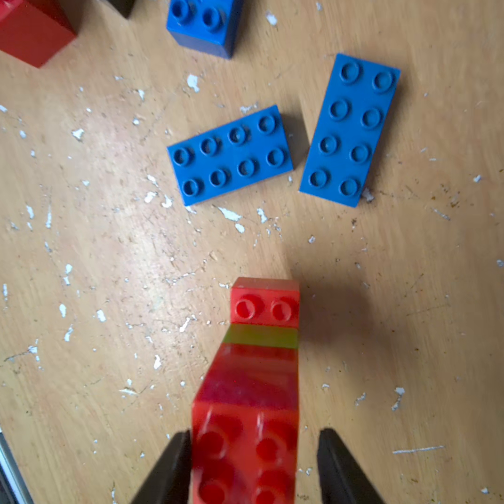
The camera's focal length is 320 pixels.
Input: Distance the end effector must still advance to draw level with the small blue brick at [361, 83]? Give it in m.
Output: roughly 0.110 m
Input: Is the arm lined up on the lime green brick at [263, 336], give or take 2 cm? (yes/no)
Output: yes
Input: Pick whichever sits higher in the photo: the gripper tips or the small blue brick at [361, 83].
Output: the small blue brick at [361, 83]
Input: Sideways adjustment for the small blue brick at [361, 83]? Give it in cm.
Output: right: 5.3 cm
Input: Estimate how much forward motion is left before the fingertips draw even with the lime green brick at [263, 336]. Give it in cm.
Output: roughly 4.3 cm
